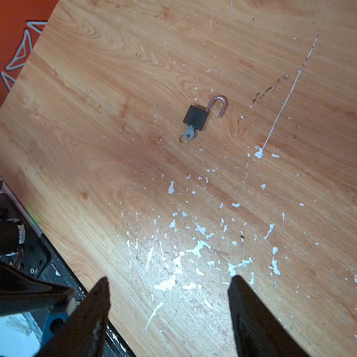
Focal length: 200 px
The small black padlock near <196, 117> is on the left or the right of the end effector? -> right
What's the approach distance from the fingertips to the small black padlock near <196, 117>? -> approximately 10.0 inches
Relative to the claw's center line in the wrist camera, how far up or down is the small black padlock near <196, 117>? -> 0.7 inches up
